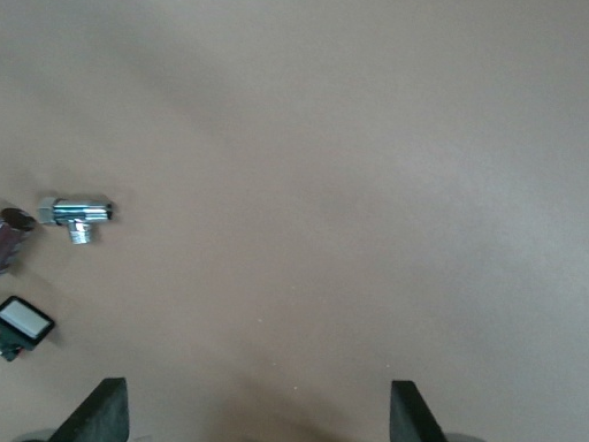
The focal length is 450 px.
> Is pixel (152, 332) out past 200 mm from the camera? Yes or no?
Yes.
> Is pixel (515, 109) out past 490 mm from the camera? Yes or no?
No.
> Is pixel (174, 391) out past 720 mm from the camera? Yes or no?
No.
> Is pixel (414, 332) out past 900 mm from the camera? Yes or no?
No.
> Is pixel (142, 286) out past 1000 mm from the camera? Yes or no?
No.
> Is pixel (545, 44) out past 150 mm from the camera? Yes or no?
Yes.
